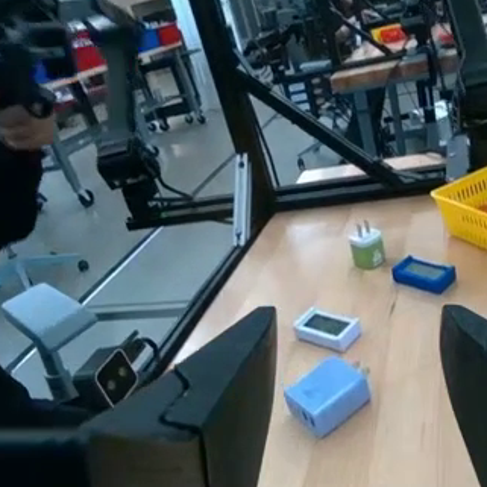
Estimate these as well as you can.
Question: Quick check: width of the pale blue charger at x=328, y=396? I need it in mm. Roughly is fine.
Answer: 60

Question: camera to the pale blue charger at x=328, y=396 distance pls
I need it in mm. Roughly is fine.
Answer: 386

